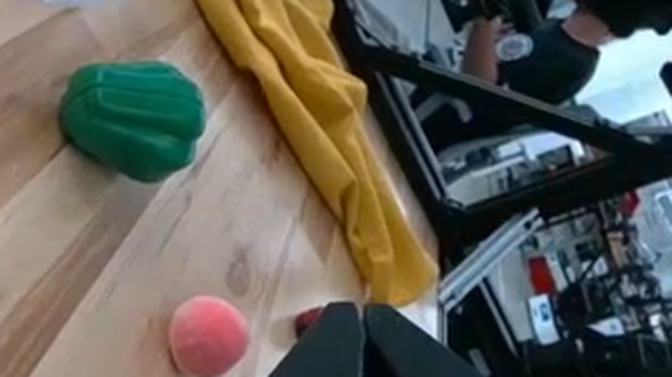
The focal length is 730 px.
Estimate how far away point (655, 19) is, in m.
0.34
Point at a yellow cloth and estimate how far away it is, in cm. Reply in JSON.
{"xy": [267, 5], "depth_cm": 51.0}
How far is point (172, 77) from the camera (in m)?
0.30
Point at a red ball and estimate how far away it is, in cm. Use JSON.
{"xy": [206, 323], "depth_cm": 30.2}
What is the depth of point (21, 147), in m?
0.26
